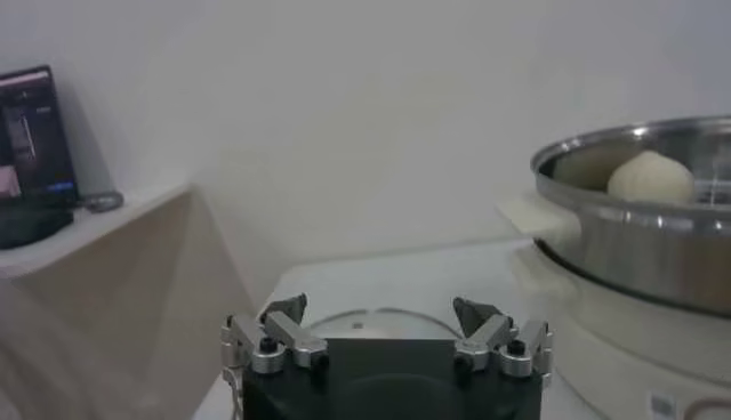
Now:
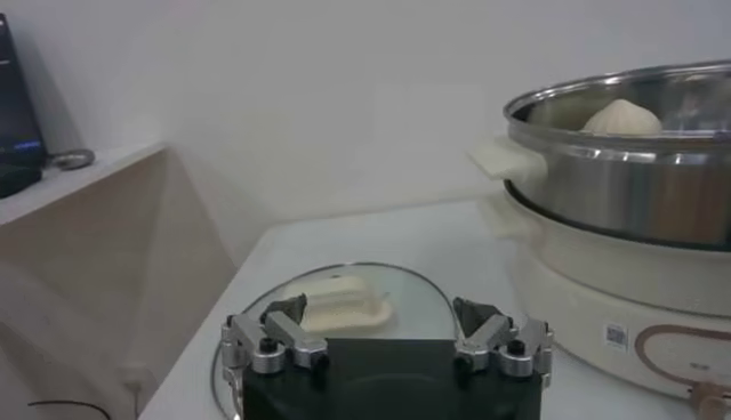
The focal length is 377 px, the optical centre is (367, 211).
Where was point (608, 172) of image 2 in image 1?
[643, 238]
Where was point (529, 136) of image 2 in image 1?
[557, 194]
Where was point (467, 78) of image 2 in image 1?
[488, 122]
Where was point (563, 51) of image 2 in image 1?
[585, 97]
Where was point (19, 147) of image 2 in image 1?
[54, 188]
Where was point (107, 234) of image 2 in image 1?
[130, 272]
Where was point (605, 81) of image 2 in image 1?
[634, 132]
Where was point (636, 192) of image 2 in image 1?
[680, 259]
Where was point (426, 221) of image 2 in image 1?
[448, 265]
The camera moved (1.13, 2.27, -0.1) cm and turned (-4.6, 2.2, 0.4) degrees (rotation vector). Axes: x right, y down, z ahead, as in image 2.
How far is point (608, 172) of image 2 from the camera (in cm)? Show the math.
Match in image 1: (643, 238)
Lens distortion: small
Corrected for the turn = (643, 238) rotated by (4.6, -2.2, -0.4) degrees = (621, 206)
Shift in y = 206 - 172 = 34 px
Pixels from centre = 206 - 211 = -5 px
Depth = (focal length * move down - pixels from centre * move ahead) / shift = (377 * 2.27 - (-5) * (-0.1)) / 34 = (855.79 - 0.5) / 34 = 855.29 / 34 = 25.2 cm
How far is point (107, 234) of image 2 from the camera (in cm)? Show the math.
Match in image 1: (130, 272)
Lens distortion: small
Corrected for the turn = (130, 272) rotated by (4.6, -2.2, -0.4) degrees = (112, 244)
Shift in y = 244 - 234 = 10 px
Pixels from centre = 244 - 211 = 33 px
Depth = (focal length * move down - pixels from centre * move ahead) / shift = (377 * 2.27 - 33 * (-0.1)) / 10 = (855.79 - (-3.3)) / 10 = 859.09 / 10 = 85.9 cm
